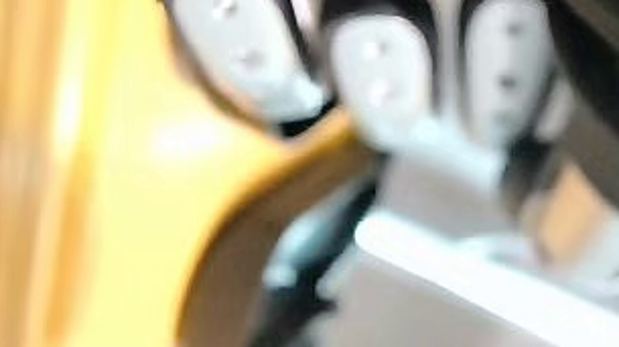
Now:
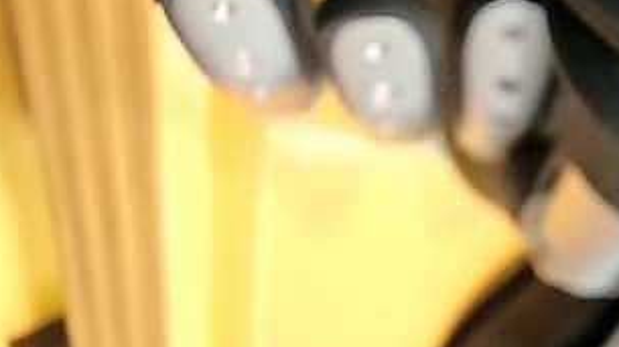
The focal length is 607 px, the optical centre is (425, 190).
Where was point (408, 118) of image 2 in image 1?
moved
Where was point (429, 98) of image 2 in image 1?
on the gripper
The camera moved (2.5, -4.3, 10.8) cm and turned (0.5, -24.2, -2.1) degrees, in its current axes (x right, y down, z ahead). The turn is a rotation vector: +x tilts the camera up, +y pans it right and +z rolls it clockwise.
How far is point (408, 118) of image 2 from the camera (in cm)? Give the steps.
Match in image 1: it moved, so can't triangulate
Depth by eye ≈ 9.7 cm
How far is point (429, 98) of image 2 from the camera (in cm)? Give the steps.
Match in image 1: it moves with the camera, so can't triangulate
Depth by eye ≈ 9.6 cm
